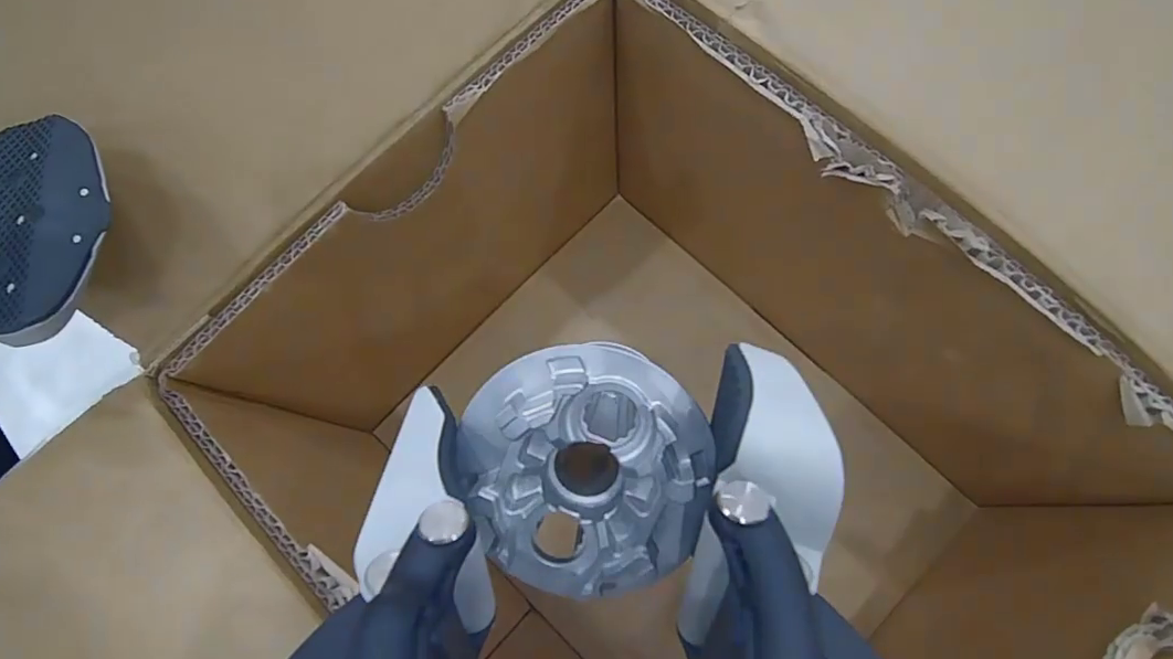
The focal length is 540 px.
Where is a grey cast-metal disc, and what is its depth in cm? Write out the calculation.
Pixel: (583, 469)
Edges: (562, 346), (616, 593)
Apparent size = √((616 - 562)² + (593 - 346)²) = 253 px
Physical size ≈ 5.3 cm
Depth = focal length · physical size / apparent size = 540 · 5.3 / 253 = 11.3 cm
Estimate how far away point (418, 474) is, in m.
0.10
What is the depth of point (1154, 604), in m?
0.16
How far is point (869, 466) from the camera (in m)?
0.31
